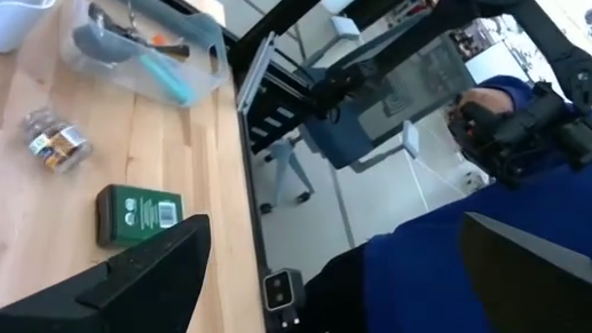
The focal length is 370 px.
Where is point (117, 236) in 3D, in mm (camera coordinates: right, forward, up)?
(-167, 348, -65)

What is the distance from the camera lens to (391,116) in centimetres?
192.7

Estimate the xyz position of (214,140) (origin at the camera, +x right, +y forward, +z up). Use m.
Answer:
(-0.122, 0.562, 0.040)

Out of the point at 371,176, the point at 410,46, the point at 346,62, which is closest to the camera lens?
the point at 410,46

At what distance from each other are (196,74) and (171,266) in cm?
43.5

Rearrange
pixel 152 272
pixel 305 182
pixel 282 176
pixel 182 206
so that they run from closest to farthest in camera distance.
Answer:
pixel 152 272 → pixel 182 206 → pixel 282 176 → pixel 305 182

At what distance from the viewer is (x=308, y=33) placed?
11.678 ft

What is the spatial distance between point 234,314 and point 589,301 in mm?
424

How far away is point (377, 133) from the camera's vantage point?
1.966 metres

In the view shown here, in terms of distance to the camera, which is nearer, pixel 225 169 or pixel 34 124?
pixel 34 124

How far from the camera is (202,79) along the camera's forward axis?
49.1 cm

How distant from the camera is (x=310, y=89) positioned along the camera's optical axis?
2.816ft

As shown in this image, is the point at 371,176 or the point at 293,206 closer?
the point at 293,206

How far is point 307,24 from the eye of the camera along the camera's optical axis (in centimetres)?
366.9

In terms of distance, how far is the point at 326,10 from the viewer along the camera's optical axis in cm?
412.8

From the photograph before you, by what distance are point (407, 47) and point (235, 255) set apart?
0.542m

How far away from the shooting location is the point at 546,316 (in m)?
0.072

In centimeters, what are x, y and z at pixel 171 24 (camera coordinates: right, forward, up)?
(-18.7, 55.6, 21.3)

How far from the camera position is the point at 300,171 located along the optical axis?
2199 millimetres

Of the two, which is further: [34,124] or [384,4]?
[384,4]

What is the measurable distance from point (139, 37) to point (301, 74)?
47.2 centimetres

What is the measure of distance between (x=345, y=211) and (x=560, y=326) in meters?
2.504

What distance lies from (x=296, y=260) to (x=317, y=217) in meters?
0.393
